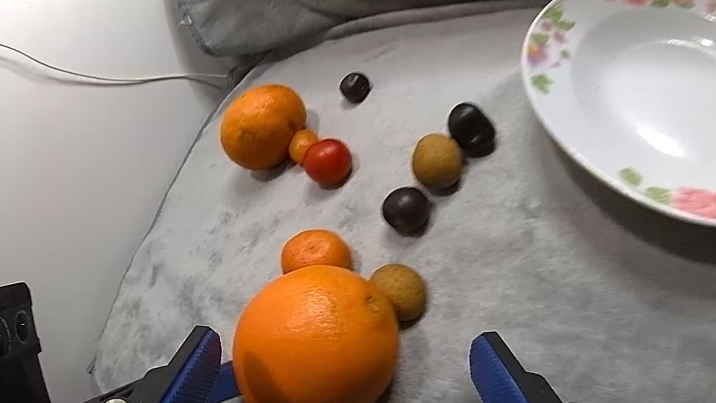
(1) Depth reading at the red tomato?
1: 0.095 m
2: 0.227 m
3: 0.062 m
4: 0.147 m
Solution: 2
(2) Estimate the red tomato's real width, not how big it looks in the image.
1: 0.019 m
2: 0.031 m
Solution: 2
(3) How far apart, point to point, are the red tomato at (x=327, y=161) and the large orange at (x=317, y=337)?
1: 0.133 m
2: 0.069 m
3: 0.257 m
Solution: 1
